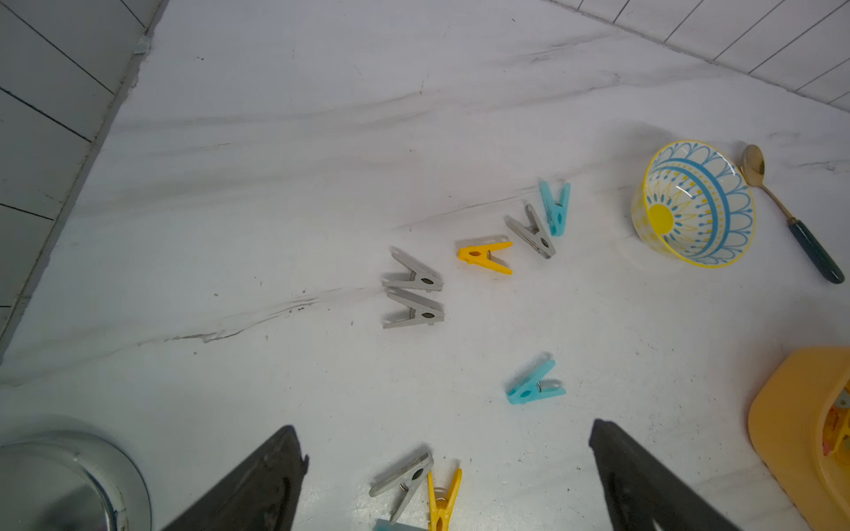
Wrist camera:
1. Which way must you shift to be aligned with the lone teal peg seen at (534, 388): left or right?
Pretty sure it's right.
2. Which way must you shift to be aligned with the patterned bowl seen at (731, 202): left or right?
Pretty sure it's right.
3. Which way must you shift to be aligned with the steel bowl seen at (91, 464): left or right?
Pretty sure it's left.
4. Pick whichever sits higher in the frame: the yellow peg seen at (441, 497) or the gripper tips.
In the frame, the gripper tips appear higher than the yellow peg seen at (441, 497).
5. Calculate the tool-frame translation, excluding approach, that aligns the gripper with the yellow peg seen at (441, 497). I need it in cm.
Move the gripper 0.4 cm right and 19.7 cm down.
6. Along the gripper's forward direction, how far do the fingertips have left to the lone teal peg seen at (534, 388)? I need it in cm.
Roughly 13.8 cm.
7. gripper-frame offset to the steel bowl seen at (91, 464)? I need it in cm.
In the end effector's own frame, reaching the steel bowl seen at (91, 464) takes a move of 24.4 cm left, 12.3 cm down and 6.6 cm forward.
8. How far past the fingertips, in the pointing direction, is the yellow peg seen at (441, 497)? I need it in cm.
8.4 cm from the fingertips.
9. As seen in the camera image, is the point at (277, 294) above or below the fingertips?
The point at (277, 294) appears above the fingertips in the camera image.
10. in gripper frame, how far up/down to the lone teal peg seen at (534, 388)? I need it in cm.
You'd move 13.3 cm down.
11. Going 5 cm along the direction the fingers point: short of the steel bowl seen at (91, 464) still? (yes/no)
yes
